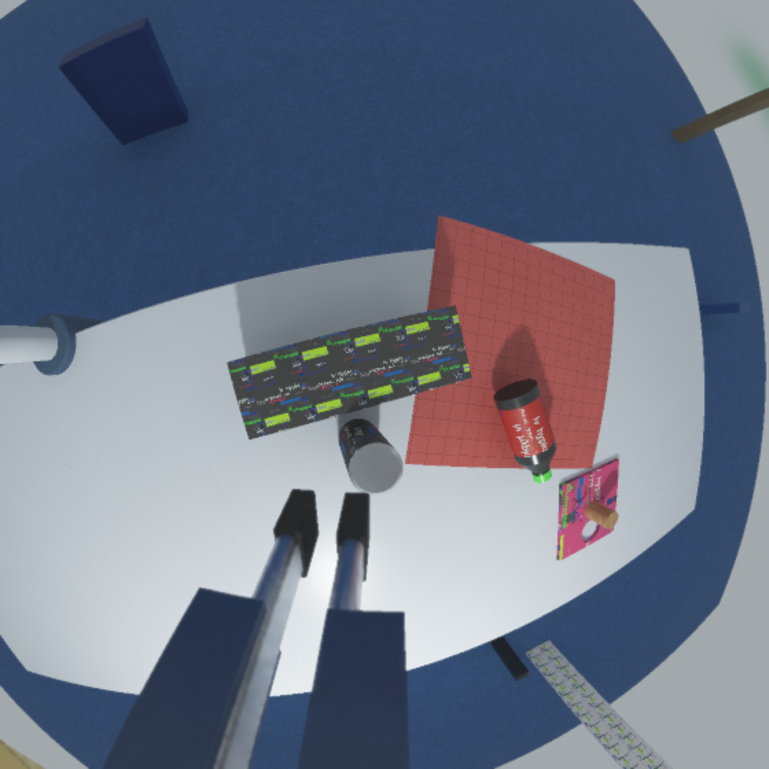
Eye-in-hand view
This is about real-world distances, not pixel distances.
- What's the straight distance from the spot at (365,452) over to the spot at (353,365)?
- 8.4 cm
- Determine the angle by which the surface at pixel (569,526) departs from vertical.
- 89°
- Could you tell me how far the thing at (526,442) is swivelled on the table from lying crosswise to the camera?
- 65°
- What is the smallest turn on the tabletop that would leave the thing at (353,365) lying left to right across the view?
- 14°
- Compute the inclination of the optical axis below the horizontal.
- 77°
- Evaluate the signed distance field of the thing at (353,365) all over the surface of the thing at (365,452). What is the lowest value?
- 2.8 cm
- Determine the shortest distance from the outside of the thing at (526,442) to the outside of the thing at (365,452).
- 16.2 cm
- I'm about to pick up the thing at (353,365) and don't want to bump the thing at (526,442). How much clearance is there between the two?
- 8.1 cm
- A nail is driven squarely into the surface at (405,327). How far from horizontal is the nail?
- 90°
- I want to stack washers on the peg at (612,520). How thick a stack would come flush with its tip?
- 5.8 cm
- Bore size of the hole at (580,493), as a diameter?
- 3.5 cm
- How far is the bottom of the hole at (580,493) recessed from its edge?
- 0.4 cm
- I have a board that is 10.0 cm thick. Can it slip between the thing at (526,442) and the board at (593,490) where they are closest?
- No
